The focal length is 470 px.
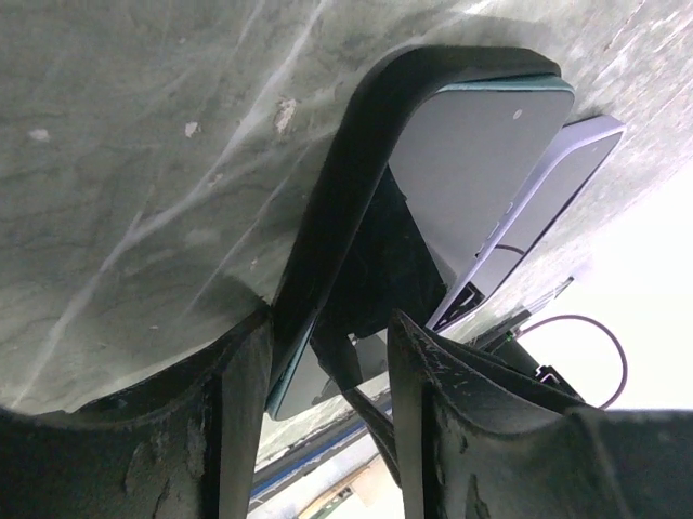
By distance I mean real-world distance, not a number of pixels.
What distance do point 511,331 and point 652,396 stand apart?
318 millimetres

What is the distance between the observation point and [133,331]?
11.2cm

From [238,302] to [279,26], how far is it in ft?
0.258

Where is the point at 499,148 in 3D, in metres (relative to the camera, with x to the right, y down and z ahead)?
(0.048, -0.035, 0.147)

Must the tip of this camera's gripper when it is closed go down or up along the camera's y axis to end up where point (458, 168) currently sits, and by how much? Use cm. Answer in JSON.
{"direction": "up", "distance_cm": 4.5}

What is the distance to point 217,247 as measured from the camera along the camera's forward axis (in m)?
0.109

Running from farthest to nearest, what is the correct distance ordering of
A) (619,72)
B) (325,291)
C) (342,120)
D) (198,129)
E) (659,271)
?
(659,271)
(619,72)
(325,291)
(342,120)
(198,129)

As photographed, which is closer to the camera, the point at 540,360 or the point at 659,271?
the point at 659,271

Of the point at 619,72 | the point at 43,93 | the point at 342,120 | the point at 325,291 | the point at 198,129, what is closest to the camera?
the point at 43,93

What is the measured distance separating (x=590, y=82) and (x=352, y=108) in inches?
5.18

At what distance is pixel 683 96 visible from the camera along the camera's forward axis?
313 millimetres

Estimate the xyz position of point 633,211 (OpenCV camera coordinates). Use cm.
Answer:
(40.1, -6.7, 64.6)

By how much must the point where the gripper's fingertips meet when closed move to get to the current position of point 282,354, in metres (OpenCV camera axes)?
(-0.015, 0.012, 0.000)

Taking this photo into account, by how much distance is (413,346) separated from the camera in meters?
0.108

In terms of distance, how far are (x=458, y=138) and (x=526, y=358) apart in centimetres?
53.4

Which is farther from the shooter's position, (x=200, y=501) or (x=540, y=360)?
(x=540, y=360)

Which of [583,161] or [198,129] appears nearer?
[198,129]

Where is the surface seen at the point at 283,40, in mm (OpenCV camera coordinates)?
(-11, -37, 80)

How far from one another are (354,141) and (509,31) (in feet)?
0.180

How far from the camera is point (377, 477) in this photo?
921 millimetres

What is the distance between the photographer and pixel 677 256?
2.316ft

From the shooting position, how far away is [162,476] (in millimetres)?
62

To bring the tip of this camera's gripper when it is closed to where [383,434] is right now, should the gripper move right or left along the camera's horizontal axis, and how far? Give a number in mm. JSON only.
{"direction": "right", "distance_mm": 22}

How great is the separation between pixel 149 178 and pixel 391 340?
3.07 inches

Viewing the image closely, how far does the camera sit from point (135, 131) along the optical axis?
7.4 centimetres

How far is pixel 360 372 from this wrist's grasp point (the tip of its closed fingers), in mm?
54

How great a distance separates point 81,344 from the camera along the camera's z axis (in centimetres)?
10.3
